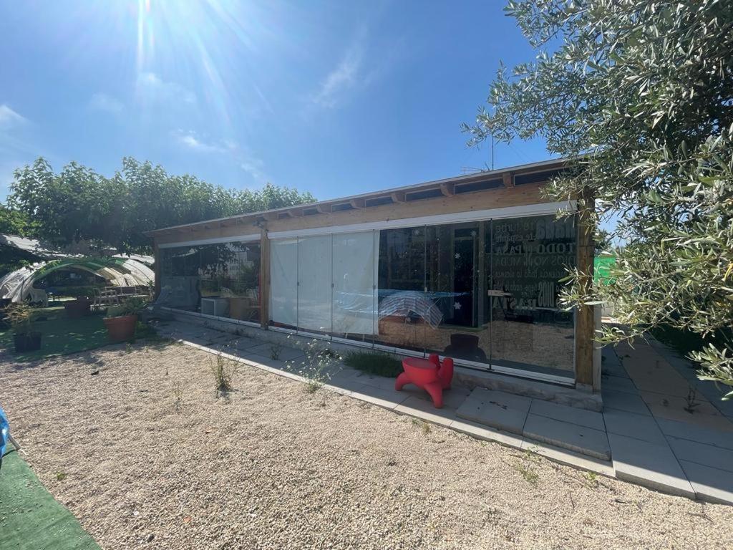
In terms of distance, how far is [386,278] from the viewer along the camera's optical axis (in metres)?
5.34

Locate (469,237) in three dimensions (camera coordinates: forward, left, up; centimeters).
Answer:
(524, -189, 69)

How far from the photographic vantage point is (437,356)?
3.72 m

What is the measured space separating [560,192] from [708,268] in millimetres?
1986

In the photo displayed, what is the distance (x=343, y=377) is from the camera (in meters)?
4.57

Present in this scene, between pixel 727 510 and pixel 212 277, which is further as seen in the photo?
pixel 212 277

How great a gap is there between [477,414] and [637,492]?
53.8 inches

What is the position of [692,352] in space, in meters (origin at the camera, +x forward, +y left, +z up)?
(1.54, -1.76, -0.42)

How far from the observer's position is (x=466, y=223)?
4805 mm

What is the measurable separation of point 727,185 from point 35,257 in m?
21.2

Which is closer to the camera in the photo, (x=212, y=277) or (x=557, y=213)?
(x=557, y=213)

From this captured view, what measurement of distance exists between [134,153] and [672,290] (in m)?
15.1

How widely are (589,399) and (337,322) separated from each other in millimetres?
4114

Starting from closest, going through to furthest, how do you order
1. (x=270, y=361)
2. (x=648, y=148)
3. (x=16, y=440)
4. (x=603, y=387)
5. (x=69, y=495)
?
1. (x=648, y=148)
2. (x=69, y=495)
3. (x=16, y=440)
4. (x=603, y=387)
5. (x=270, y=361)

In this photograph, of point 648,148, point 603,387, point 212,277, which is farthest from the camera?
point 212,277

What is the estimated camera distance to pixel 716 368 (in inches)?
48.1

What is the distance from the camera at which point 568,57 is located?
85.0 inches

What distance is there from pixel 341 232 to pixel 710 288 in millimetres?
4995

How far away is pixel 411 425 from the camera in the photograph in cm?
320

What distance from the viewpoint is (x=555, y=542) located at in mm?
1778

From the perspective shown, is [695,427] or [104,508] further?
[695,427]

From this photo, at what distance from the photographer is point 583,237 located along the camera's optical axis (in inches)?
140

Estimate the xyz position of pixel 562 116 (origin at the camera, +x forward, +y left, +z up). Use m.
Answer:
(2.75, -1.90, 1.53)
